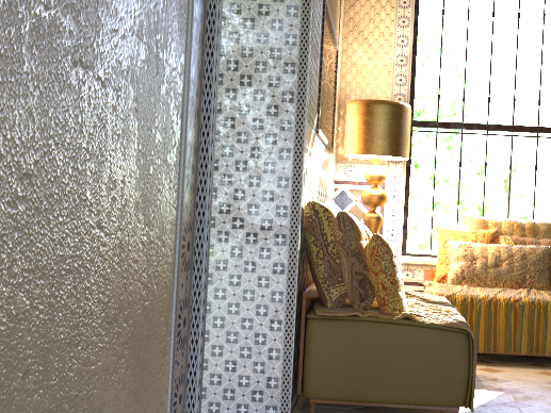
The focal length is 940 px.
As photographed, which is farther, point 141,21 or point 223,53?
point 223,53

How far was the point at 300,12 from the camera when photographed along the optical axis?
652 cm

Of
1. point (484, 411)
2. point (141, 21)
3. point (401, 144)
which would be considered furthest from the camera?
point (401, 144)

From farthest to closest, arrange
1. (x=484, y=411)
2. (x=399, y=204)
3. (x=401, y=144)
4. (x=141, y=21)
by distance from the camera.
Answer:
(x=399, y=204), (x=401, y=144), (x=484, y=411), (x=141, y=21)

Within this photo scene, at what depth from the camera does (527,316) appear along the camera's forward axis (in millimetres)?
9910

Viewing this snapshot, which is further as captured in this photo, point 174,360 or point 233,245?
point 233,245

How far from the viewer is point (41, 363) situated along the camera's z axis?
1.73 m

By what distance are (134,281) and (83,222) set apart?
45 cm

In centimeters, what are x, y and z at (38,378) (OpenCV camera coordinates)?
(-42, 31, 172)

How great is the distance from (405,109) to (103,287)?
340 inches

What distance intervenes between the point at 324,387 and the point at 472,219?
4838 mm

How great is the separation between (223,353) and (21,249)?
504 cm

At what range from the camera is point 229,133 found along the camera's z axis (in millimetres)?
6582

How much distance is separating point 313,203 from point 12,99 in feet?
18.4

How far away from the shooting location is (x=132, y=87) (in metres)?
2.24

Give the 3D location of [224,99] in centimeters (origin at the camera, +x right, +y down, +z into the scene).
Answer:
(-35, -74, 659)

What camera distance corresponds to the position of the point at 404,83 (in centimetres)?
1142

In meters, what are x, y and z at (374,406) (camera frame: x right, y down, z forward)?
(0.73, 1.47, 6.90)

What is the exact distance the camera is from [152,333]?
8.40 ft

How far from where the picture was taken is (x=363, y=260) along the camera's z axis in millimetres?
7102

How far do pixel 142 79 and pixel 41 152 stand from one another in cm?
68

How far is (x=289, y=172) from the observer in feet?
21.4

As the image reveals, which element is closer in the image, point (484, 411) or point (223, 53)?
point (223, 53)
